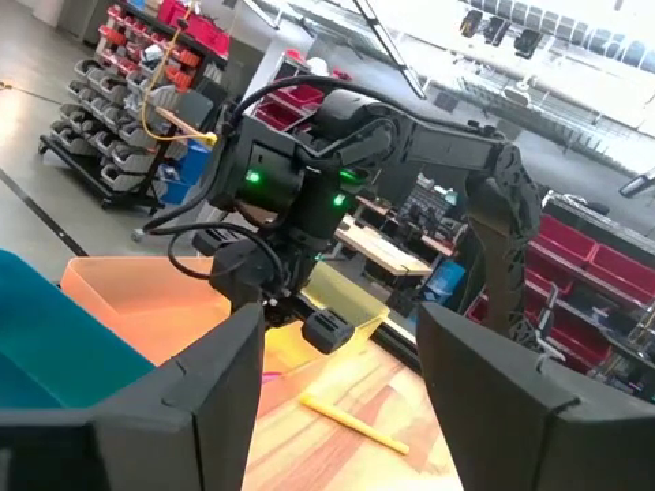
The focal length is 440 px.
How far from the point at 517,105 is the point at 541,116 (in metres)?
0.274

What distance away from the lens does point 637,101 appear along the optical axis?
4035 mm

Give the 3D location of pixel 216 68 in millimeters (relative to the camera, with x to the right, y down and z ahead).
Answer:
(-741, -1172, 2895)

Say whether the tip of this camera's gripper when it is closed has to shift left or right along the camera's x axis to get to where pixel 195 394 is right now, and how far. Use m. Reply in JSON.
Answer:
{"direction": "left", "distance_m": 0.023}

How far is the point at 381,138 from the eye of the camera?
1.205ft

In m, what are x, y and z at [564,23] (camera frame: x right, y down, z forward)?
(2.029, -1.907, 3.896)

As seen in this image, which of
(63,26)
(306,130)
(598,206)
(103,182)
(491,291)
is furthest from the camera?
(63,26)

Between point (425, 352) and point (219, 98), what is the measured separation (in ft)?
9.250

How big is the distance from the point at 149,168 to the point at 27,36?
3.700 metres

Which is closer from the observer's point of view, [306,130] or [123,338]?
[123,338]

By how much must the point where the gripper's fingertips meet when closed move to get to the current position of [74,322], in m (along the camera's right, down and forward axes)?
(-0.187, 0.036, 0.197)

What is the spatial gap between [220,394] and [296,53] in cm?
594.8

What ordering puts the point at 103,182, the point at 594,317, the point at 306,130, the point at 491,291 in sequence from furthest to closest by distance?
the point at 594,317 → the point at 103,182 → the point at 491,291 → the point at 306,130

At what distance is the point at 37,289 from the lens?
1.028ft

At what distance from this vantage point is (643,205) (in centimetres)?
444.1

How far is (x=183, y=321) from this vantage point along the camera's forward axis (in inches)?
19.27

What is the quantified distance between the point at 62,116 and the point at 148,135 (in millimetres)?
713

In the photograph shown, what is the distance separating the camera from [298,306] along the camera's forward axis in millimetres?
409

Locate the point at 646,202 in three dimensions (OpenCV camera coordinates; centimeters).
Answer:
(309.1, -41.8, 443.4)

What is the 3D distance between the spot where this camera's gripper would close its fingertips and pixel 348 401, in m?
0.458

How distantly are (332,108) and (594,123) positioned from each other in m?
5.044

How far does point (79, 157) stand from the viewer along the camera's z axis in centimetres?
303.3

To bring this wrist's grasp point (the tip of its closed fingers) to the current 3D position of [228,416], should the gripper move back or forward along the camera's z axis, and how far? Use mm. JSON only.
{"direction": "back", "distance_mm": 38}

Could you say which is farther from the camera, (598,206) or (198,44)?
(598,206)

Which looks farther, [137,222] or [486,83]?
[486,83]

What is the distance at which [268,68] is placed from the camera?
541.7 centimetres

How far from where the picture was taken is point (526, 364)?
73 millimetres
